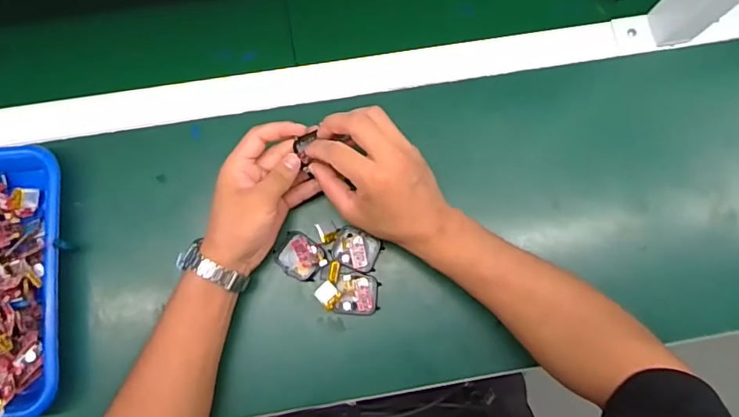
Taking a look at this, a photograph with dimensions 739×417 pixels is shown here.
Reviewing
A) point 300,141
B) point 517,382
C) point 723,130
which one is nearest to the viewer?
point 300,141

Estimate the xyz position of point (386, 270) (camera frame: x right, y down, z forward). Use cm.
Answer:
(1.6, 6.0, 47.2)

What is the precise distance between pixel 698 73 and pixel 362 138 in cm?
36.6

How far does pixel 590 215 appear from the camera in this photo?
488mm

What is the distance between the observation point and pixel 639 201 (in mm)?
489

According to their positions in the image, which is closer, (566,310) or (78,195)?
(566,310)

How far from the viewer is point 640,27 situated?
0.515 meters

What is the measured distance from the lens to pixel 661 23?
0.497 m

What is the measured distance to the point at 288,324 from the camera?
46.1cm

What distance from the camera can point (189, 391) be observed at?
1.356 ft

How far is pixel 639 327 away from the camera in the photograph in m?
0.412

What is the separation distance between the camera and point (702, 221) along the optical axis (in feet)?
1.563

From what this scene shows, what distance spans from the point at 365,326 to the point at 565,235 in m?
0.216

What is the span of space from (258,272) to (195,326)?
0.078 metres

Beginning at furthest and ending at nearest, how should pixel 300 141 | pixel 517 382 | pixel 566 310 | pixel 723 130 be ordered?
pixel 517 382 > pixel 723 130 > pixel 300 141 > pixel 566 310

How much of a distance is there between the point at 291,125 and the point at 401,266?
0.168 meters

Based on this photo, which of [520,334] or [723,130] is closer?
[520,334]

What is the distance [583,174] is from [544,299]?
0.569 feet

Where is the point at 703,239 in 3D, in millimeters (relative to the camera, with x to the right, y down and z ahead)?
(326, 30, 474)

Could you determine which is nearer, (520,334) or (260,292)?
(520,334)

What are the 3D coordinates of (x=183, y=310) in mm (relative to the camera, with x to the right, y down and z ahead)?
(-156, 85, 408)

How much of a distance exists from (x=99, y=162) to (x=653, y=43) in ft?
1.900

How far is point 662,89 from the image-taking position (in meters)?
0.499
